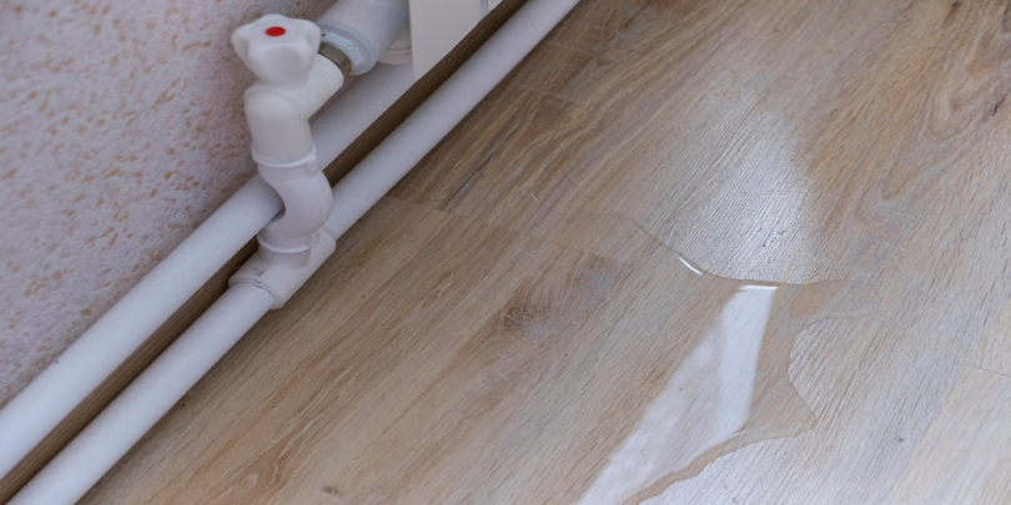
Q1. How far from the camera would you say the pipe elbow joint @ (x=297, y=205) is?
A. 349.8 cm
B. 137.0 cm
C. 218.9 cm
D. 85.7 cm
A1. D

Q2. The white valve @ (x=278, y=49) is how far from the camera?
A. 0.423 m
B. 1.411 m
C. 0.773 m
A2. C

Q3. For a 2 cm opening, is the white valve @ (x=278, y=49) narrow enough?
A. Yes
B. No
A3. B

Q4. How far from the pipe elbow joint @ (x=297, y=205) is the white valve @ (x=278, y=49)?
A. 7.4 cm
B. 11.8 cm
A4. B

